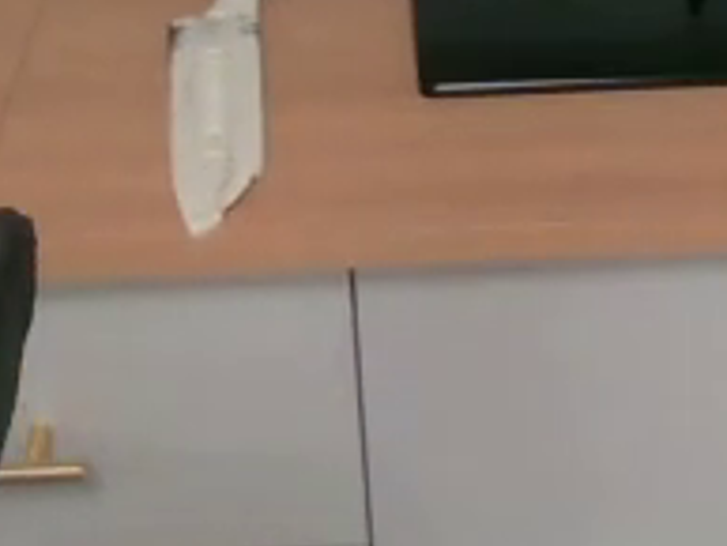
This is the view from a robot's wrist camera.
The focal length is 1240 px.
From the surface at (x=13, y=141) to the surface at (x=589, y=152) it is 25.1cm.
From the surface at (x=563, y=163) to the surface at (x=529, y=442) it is 15.0cm.
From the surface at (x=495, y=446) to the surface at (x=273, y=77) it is 20.6cm.
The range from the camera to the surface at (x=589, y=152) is 52.5cm.
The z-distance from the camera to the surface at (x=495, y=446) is 59.9cm.
